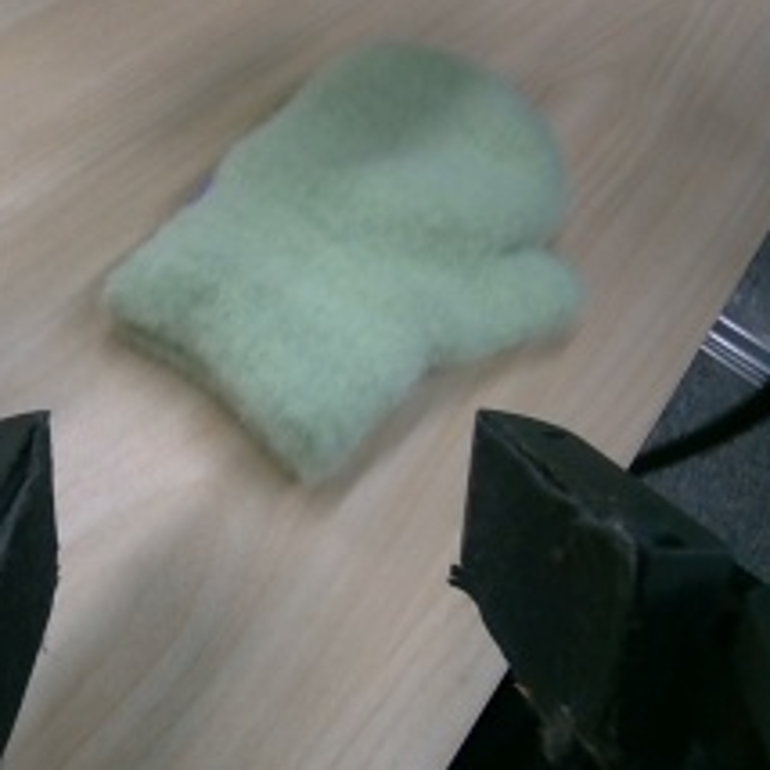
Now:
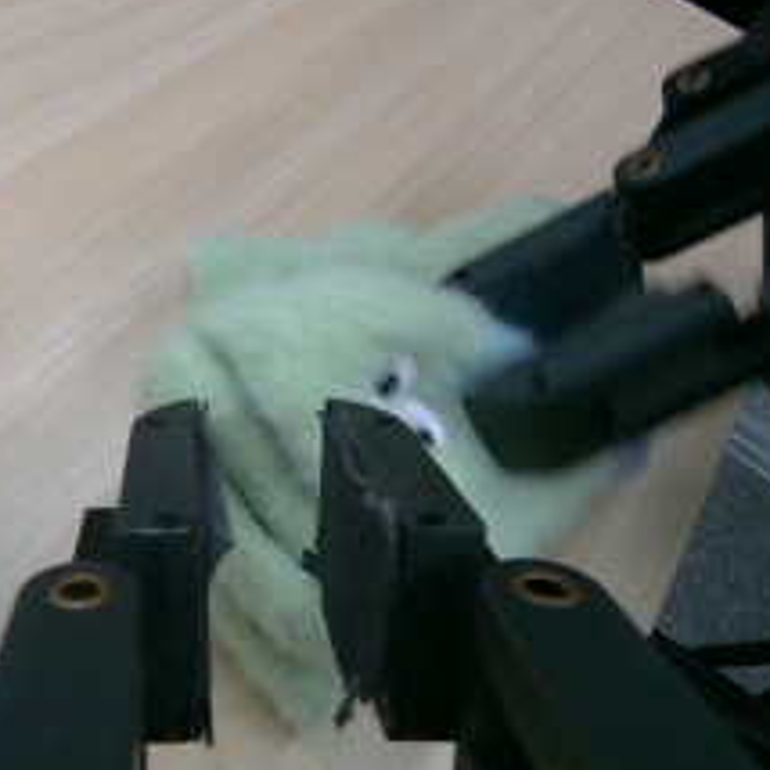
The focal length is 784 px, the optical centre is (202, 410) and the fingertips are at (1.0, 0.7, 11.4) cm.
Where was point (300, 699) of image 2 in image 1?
[307, 460]
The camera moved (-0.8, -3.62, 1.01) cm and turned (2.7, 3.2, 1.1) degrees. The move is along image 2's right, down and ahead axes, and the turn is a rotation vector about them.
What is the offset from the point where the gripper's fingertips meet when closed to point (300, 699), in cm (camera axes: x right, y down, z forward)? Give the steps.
Same point in image 1: (307, 460)
Lens distortion: small
Corrected for the turn = (307, 460) rotated by (-2.7, -3.2, -1.1) degrees = (264, 495)
Disparity in y = 495 − 699 = -204 px
Pixels from centre = 495 − 410 = 85 px
Depth = (focal length × move down − pixels from centre × move ahead) ÷ disparity = (784 × (-3.62) − 85 × 1.01) ÷ (-204) = (-2838.08 − 85.85) ÷ (-204) = -2923.93 ÷ (-204) = 14.3 cm
Right of the camera = (x − centre x) × depth ÷ focal length = (300 − 202) × 14.3 ÷ 784 = 1.8 cm
Down from the camera = (y − centre y) × depth ÷ focal length = (699 − 410) × 14.3 ÷ 784 = 5.3 cm
Offset = (right, down, depth) − fingertips = (1.8, 5.3, 14.3) − (1.0, 0.7, 11.4) = (0.8, 4.6, 2.9) cm
Would the fingertips close on that exact spot? no
